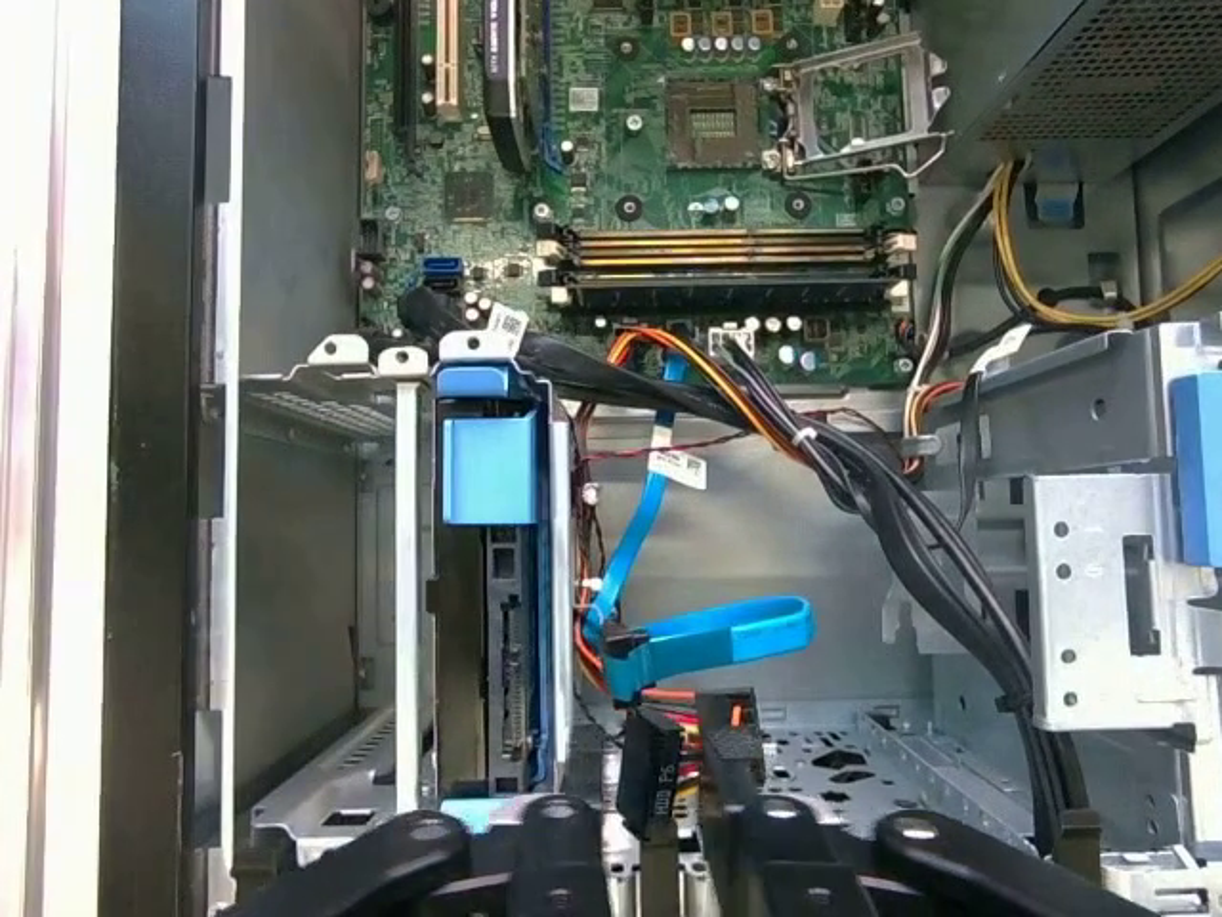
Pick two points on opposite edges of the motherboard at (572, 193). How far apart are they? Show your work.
Actual span ≈ 24.3 cm
Opposite edges: (363, 193), (909, 193)
Span in pixels = 909 - 363 = 546 px
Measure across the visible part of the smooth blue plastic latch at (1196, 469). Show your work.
Actual span ≈ 4.4 cm
Opposite edges: (1196, 375), (1196, 564)
Span in pixels = 564 - 375 = 189 px
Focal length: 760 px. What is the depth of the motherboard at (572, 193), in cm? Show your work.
Distance from the camera = focal length * actual span / span in pixels = 760 * 24.3 / 546 = 33.8 cm
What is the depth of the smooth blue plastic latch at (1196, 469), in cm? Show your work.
Distance from the camera = focal length * actual span / span in pixels = 760 * 4.4 / 189 = 17.7 cm
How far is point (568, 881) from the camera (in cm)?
9.3
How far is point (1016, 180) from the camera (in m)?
0.342
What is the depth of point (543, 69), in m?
0.319
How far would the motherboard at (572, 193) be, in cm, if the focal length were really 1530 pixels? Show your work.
Distance from the camera = focal length * actual span / span in pixels = 1530 * 24.3 / 546 = 68.1 cm
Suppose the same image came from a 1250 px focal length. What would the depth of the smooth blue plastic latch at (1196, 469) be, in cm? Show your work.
Distance from the camera = focal length * actual span / span in pixels = 1250 * 4.4 / 189 = 29.1 cm
